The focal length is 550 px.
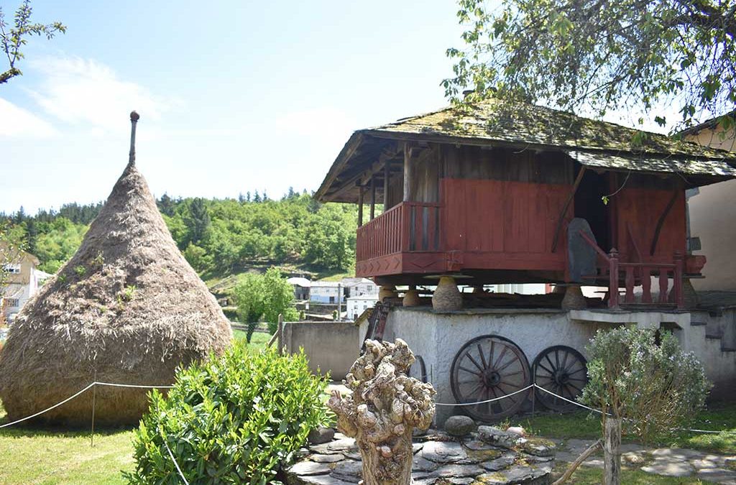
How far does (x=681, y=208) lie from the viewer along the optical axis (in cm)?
1039

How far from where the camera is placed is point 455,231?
30.6ft

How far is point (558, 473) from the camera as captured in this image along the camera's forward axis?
6203 mm

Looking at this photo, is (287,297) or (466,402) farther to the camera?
(287,297)

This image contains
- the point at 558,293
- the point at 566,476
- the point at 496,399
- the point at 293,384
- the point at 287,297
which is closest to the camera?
the point at 566,476

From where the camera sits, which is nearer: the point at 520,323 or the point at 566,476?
the point at 566,476

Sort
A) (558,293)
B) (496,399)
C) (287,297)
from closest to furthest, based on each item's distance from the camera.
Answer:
(496,399), (558,293), (287,297)

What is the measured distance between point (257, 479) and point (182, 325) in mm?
6419

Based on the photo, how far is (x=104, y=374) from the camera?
10.4 metres

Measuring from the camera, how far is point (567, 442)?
7625 millimetres

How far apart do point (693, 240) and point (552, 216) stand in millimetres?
6921

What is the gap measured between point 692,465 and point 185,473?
5.76 m

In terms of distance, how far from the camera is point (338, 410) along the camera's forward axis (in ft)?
14.3

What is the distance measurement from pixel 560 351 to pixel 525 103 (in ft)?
15.5

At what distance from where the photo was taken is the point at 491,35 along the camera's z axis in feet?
32.5

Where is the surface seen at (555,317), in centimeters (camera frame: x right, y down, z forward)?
(334, 134, 975)

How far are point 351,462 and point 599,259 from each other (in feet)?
20.9

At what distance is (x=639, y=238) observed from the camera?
1014cm

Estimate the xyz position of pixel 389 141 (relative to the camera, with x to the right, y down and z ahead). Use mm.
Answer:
(386, -1843, 9977)

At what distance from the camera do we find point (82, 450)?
9.11 meters

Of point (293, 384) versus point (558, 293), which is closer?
point (293, 384)

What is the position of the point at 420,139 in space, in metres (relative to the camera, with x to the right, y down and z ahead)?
(0.85, -1.67, 8.88)

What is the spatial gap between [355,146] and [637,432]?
6.16 meters
